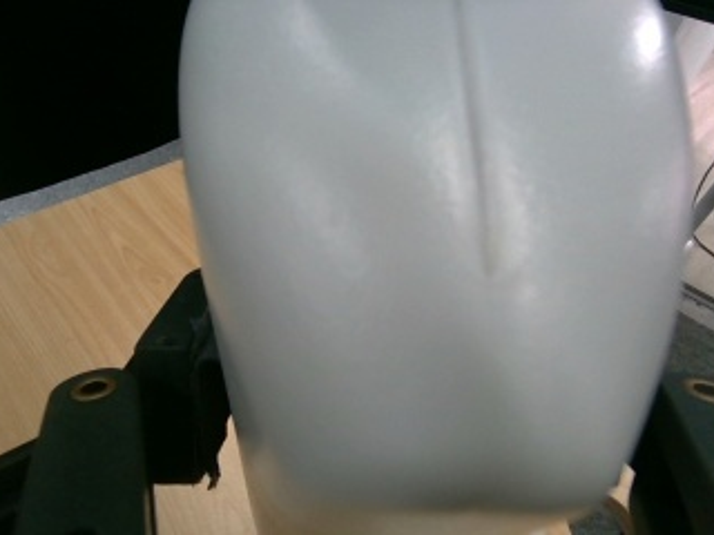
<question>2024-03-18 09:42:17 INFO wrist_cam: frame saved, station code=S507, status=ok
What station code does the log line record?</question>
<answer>S507</answer>
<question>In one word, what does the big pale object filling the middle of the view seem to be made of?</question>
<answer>Plastic</answer>
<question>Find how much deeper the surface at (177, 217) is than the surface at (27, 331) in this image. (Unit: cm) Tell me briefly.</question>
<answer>Roughly 12.3 centimetres.</answer>
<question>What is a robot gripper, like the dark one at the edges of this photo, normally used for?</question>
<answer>It is used to grasp and hold objects.</answer>
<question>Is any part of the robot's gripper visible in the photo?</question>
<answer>Yes, it is.</answer>
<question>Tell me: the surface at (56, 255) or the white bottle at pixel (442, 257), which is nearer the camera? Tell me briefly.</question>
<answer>the white bottle at pixel (442, 257)</answer>
